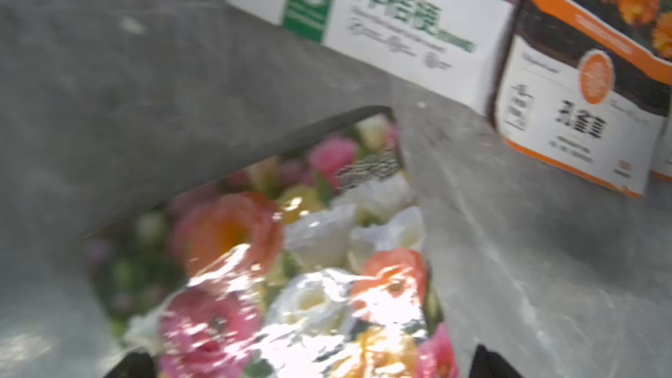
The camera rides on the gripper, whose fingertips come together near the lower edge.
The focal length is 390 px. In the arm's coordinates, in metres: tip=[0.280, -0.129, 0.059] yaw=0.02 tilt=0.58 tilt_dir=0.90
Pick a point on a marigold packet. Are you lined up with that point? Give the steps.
Marigold packet: at (266, 281)
Spot straight below the gripper: (269, 297)
Gap right in the image ≈ -0.001 m
Gap up in the image ≈ 0.006 m
Image right, in the arm's axes = (cos(yaw), sin(yaw)) = (cos(0.02), sin(0.02)) = (1.000, 0.020)
Image up, in the arm's axes = (-sin(yaw), cos(yaw)) = (-0.020, 1.000)
Move = gap right × image right + gap up × image up = -0.001 × (1.000, 0.020) + 0.006 × (-0.020, 1.000) = (-0.001, 0.006) m
New position = tip + move = (0.280, -0.129) + (-0.001, 0.006) = (0.279, -0.123) m
Length of the move = √((-0.001)² + 0.006²) = 0.006 m
Lined up (within 0.02 m)? 0.006 < 0.02, so yes
